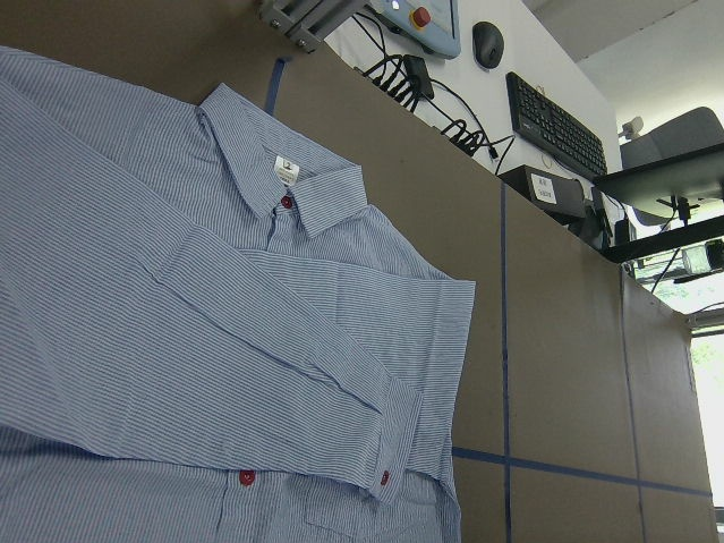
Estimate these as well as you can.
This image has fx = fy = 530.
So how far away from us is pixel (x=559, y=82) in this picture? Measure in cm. I'd say 134.9 cm.
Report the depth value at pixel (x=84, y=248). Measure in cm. 35.8 cm.
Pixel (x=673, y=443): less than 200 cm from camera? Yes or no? Yes
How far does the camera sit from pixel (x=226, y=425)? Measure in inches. Depth: 15.5 in.
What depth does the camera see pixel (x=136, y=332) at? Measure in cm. 36.8 cm, roughly.
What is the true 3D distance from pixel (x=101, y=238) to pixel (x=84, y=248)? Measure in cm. Estimated: 1.4 cm.
